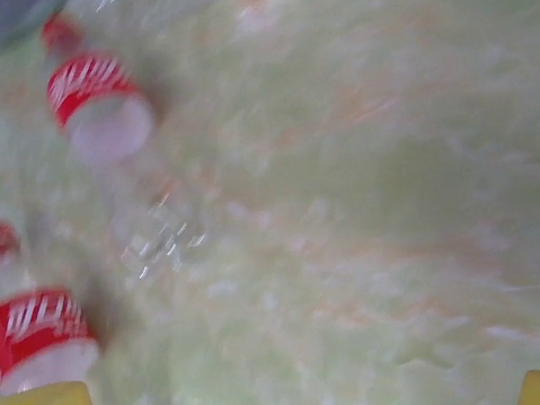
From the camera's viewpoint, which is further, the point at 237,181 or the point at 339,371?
the point at 237,181

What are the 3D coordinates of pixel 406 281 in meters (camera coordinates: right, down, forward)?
(0.077, 0.045, 0.243)

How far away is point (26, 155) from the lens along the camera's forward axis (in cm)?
40.2

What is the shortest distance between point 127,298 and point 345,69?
8.66 inches

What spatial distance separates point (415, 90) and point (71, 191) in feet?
0.907

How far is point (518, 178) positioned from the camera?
23.5 centimetres

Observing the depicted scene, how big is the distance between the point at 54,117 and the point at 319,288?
0.289 m

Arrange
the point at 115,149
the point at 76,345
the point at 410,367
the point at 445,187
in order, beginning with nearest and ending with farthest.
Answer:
the point at 410,367 < the point at 445,187 < the point at 76,345 < the point at 115,149

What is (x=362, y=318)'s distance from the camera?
9.71 inches

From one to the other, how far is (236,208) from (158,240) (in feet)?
0.181

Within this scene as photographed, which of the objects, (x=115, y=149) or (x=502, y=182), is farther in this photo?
(x=115, y=149)

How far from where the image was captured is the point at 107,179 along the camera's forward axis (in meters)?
0.355

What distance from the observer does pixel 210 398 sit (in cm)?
26.9

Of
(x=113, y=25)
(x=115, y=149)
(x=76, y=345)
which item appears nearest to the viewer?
(x=76, y=345)

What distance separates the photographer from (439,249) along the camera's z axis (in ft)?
0.791

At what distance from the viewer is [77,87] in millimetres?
306

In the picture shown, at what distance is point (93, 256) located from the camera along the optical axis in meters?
0.339

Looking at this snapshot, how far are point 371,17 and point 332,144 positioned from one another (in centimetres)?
9.5

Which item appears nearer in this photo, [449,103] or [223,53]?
[449,103]

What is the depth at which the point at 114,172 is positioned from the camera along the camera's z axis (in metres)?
0.355

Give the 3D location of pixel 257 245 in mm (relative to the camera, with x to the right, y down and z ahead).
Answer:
(-8, 28, 287)

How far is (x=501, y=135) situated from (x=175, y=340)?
0.783ft

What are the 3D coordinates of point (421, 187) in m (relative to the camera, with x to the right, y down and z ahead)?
(0.089, -0.009, 0.255)
